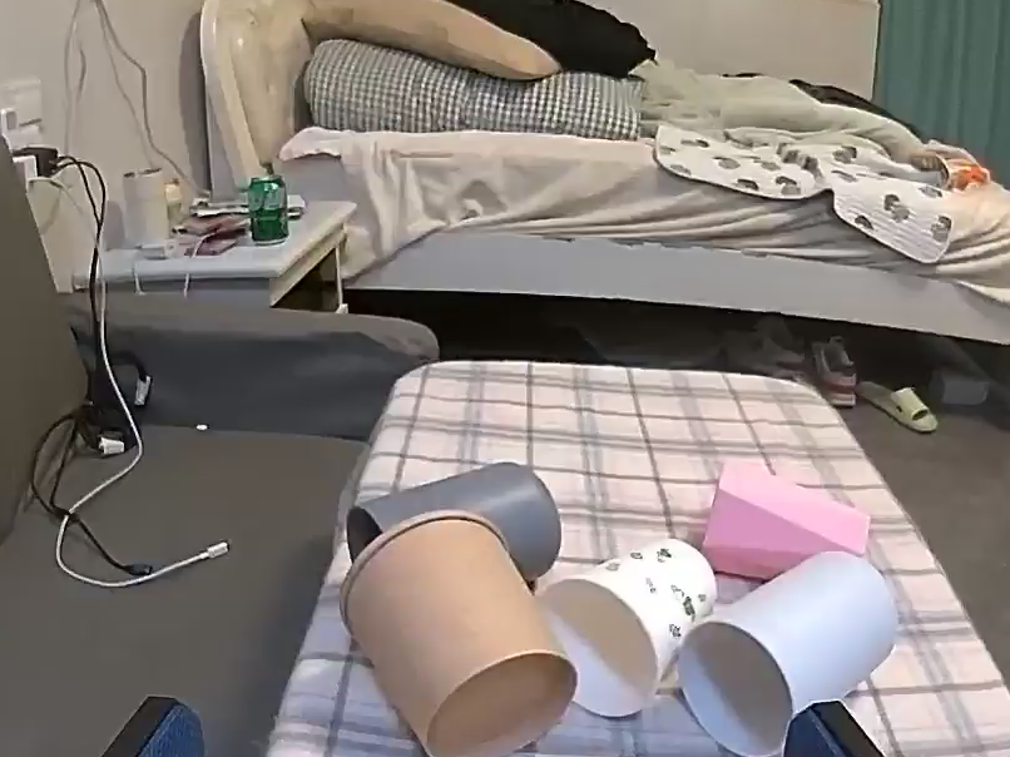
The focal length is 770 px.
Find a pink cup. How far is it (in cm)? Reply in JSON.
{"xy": [785, 534], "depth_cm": 42.0}
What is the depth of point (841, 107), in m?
1.838
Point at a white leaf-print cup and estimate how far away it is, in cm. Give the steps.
Position in the image: (634, 622)
Edges: (610, 559), (662, 681)
Span in the image = √((662 - 610)² + (681 - 559)²) = 133 px
Physical span ≈ 6.2 cm
Depth = focal length × physical span / span in the image = 770 × 6.2 / 133 = 35.9 cm
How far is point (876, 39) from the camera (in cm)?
250.8
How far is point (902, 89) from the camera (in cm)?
261.1
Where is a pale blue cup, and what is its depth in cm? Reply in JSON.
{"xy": [791, 653], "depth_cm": 31.0}
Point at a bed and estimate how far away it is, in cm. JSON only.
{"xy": [647, 202], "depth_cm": 157.6}
